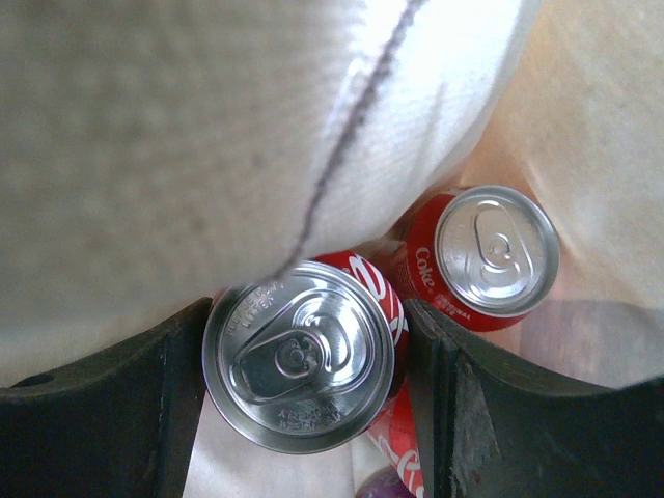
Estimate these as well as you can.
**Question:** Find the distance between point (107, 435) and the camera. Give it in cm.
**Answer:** Its depth is about 6.7 cm.

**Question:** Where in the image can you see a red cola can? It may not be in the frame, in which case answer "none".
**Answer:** (300, 357)

